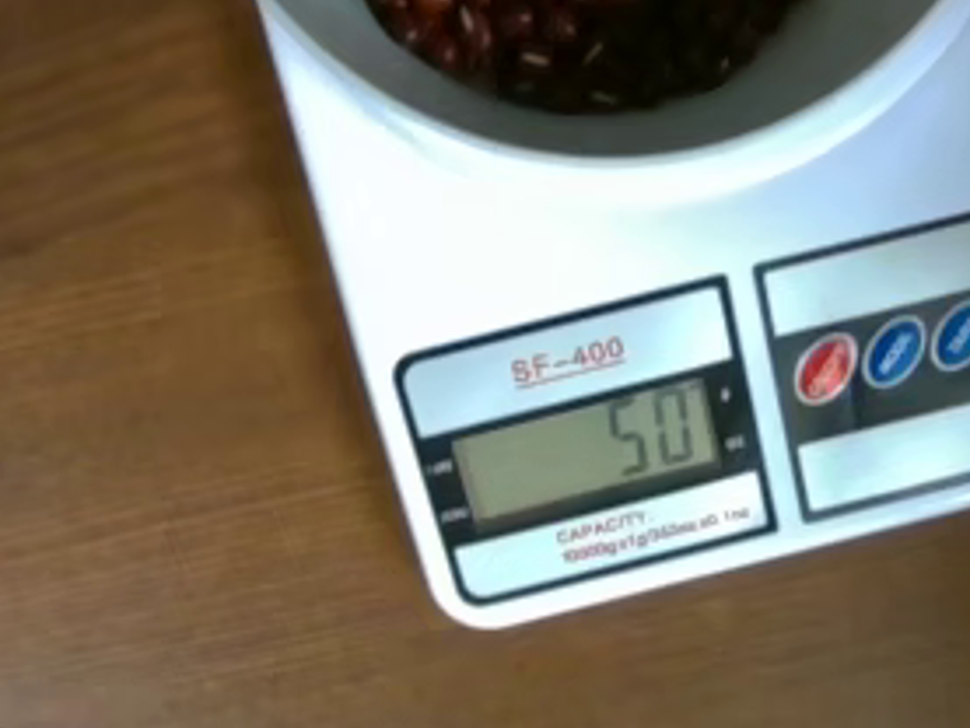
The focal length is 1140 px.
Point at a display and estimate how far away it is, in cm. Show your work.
Position in the image: (635, 439)
Edge pixels: (465, 482), (709, 420)
Span in pixels = sqrt((709 - 465)^2 + (482 - 420)^2) = 252 px
True span: about 5.1 cm
Distance from the camera = focal length * true span / span in pixels = 1140 * 5.1 / 252 = 23.1 cm
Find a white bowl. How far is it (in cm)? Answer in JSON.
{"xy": [863, 40], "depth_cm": 16.6}
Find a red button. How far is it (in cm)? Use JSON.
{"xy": [831, 362], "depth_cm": 23.1}
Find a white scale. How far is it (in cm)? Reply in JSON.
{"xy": [705, 386], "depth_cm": 23.0}
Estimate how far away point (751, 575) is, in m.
0.257
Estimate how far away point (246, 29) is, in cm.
23.3
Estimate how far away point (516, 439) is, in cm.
22.9
